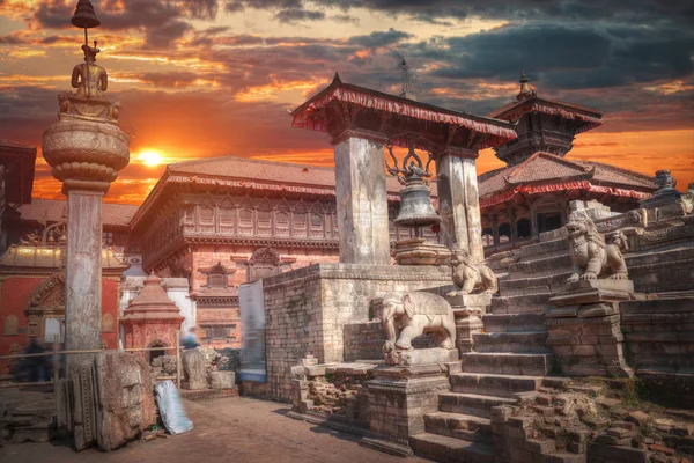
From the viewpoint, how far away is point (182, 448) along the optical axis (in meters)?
9.75

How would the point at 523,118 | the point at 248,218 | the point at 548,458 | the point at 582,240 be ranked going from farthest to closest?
1. the point at 248,218
2. the point at 523,118
3. the point at 582,240
4. the point at 548,458

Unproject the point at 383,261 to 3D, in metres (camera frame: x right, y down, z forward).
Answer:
(1.00, 0.81, 14.61)

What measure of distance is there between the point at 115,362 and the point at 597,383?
8.08 meters

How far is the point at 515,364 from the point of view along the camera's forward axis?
7844 millimetres

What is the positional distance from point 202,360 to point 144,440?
26.2 feet

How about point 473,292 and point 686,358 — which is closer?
point 686,358

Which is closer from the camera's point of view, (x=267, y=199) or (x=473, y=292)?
(x=473, y=292)

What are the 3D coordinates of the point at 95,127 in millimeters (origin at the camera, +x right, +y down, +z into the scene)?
(-5637, -2320, 11914)

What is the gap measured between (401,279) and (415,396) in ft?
19.1

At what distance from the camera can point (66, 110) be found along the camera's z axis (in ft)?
39.2

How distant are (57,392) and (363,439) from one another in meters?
6.27

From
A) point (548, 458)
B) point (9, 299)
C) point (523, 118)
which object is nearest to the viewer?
point (548, 458)

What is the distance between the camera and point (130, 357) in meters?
10.4

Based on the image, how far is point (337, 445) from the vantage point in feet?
30.3

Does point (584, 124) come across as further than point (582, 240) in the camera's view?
Yes

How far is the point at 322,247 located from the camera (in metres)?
34.6

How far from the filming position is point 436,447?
24.4 feet

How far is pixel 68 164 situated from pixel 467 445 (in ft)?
33.2

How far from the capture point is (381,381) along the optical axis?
8867 millimetres

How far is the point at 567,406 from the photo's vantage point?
6.30 m

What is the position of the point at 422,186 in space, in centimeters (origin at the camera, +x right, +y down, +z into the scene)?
(206, -121, 1445)

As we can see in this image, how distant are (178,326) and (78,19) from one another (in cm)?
1618
